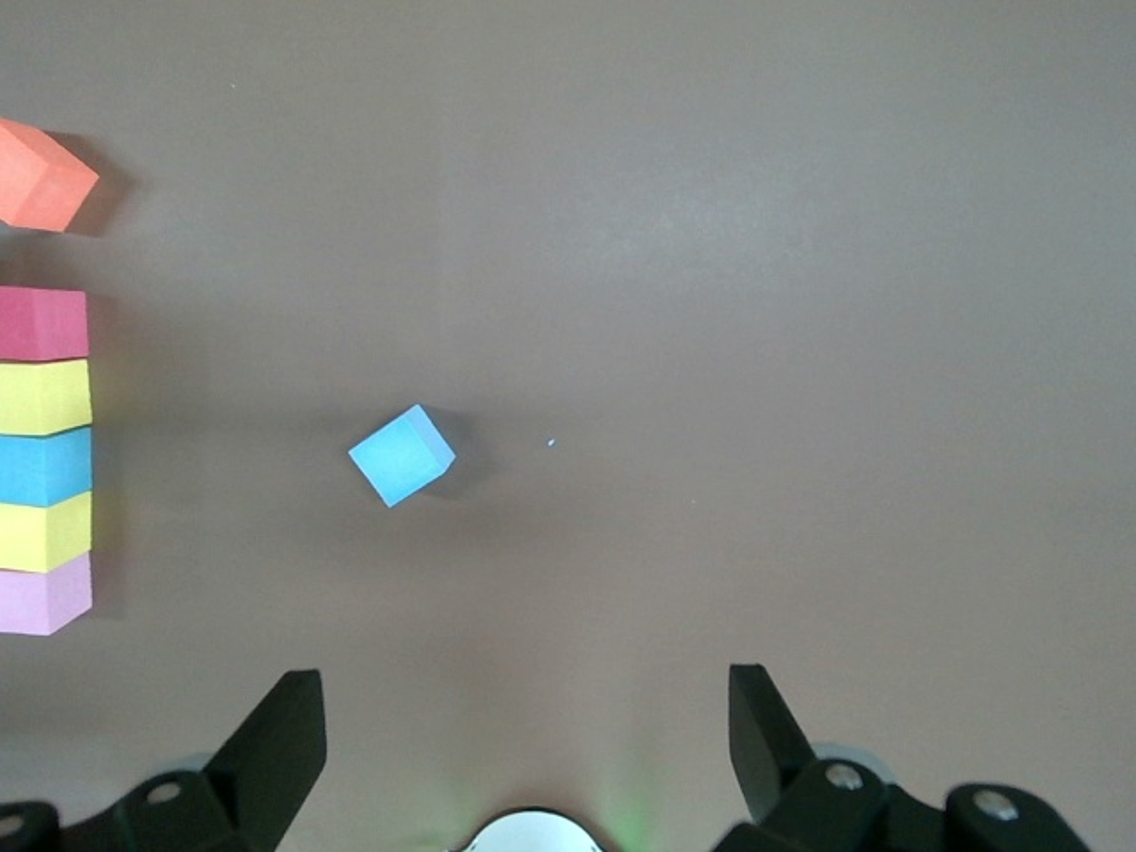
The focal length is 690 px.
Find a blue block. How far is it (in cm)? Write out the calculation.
Pixel: (409, 453)
Edges: (369, 480), (438, 433)
Span in pixels = √((438 - 369)² + (480 - 433)²) = 83 px
True span ≈ 7.1 cm
Distance = focal length × true span / span in pixels = 690 × 7.1 / 83 = 59.0 cm
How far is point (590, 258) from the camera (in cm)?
60.9
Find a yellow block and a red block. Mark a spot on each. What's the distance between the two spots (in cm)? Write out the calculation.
Yellow block: at (45, 398), depth ≈ 57.7 cm
Red block: at (45, 181), depth ≈ 54.8 cm
Difference in the image plane ≈ 17.5 cm
Depth difference = 57.7 - 54.8 = 2.9 cm
Distance = √(difference in the image plane² + depth difference²) = √(17.5² + 2.9²) = 17.7 cm
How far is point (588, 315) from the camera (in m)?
0.618
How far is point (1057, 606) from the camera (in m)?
0.670
